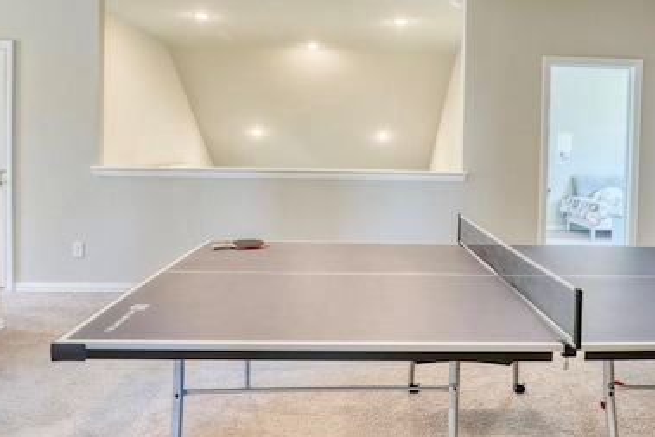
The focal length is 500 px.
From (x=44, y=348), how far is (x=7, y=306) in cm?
105

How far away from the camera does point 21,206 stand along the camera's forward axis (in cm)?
436

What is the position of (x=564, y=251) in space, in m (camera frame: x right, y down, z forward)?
(1.07, 0.15, 2.17)

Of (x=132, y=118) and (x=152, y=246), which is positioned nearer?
(x=152, y=246)

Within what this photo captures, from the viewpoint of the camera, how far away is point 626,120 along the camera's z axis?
399cm

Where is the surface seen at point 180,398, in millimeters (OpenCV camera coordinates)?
(-405, 504, 1561)

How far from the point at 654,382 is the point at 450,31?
4.25 meters

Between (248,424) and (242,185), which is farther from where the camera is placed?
(242,185)

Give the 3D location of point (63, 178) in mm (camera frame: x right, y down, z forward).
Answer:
(-2062, -338, 4313)

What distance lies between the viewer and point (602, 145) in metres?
6.01

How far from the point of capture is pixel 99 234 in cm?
433

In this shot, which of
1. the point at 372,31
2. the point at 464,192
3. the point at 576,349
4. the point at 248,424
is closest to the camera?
the point at 576,349

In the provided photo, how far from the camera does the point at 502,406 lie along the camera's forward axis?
2.32m

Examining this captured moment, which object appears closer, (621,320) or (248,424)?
(621,320)

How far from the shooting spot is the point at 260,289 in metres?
1.65

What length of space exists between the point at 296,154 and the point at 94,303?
4663 mm

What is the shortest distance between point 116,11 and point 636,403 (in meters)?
5.61

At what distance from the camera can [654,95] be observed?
387 cm

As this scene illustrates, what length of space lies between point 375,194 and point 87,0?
275 cm

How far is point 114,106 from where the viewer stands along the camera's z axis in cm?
577

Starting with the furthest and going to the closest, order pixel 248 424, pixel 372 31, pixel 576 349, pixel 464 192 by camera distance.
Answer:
1. pixel 372 31
2. pixel 464 192
3. pixel 248 424
4. pixel 576 349

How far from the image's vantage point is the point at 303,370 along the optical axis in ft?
9.29

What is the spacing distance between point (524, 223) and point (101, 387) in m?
3.13
